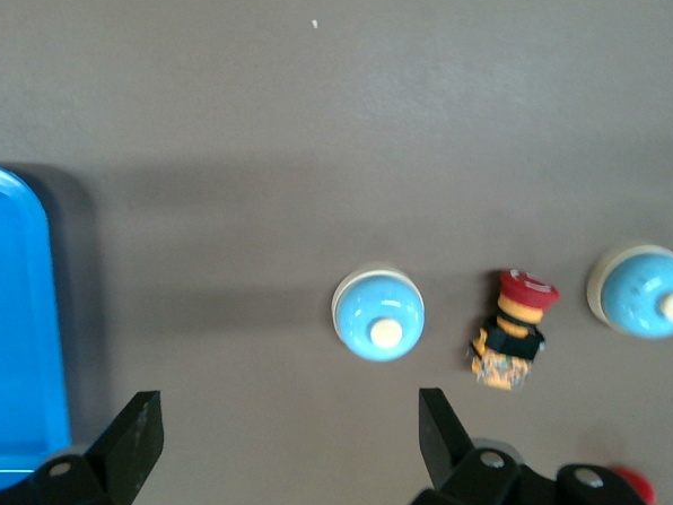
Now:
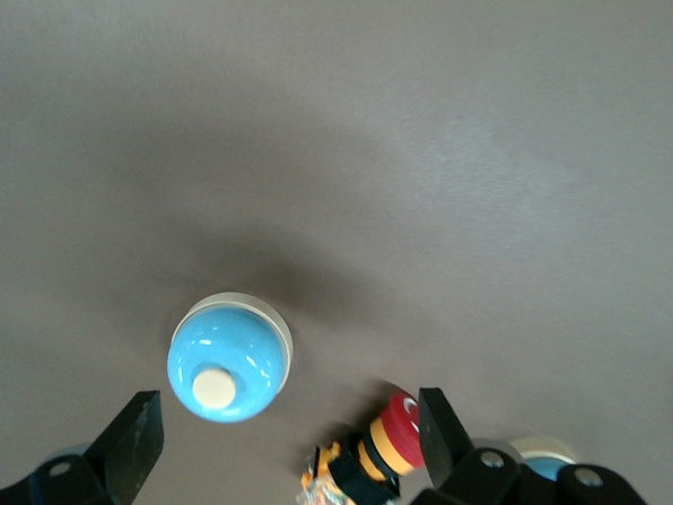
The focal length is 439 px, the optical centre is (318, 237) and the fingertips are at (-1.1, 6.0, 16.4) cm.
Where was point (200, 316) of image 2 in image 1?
[346, 297]
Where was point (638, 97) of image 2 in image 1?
out of view
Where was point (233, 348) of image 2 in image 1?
[380, 303]
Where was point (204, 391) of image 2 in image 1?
[381, 339]
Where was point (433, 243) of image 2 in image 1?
[467, 160]
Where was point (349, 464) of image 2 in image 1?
[499, 336]
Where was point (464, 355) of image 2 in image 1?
[532, 221]
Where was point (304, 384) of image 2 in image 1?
[436, 303]
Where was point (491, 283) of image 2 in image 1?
[522, 161]
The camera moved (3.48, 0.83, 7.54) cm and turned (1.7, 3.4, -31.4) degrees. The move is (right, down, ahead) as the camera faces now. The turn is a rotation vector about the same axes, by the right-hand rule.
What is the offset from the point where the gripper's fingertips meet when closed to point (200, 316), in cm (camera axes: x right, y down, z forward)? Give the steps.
Match in image 1: (346, 297)
Lens distortion: small
Corrected for the turn = (346, 297) rotated by (-1.7, -3.4, 31.4) degrees = (282, 309)
Parallax in x = 282 − 200 = 82 px
Pixels from centre = 282 − 318 = -36 px
Depth = (focal length × move right − pixels from centre × move ahead) / parallax = (439 × 3.48 − (-36) × 7.54) / 82 = (1527.72 − (-271.44)) / 82 = 1799.16 / 82 = 21.9 cm
Right of the camera = (x − centre x) × depth / focal length = (200 − 318) × 21.9 / 439 = -5.9 cm
Down from the camera = (y − centre y) × depth / focal length = (316 − 237) × 21.9 / 439 = 3.9 cm
From the fingertips = (right, down, depth) − fingertips = (-5.9, 3.9, 21.9) − (-1.1, 6.0, 16.4) = (-4.8, -2.1, 5.5) cm
Would closing now pinch that exact spot? no
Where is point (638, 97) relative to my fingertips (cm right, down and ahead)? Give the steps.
Match in image 1: out of view, so can't triangulate
Depth ≈ 20.5 cm
Right of the camera ≈ 15.2 cm
Down from the camera ≈ -6.6 cm
From the fingertips = (right, down, depth) − fingertips = (15.2, -6.6, 20.5) − (-1.1, 6.0, 16.4) = (16.3, -12.6, 4.1) cm
Would closing now pinch that exact spot? no
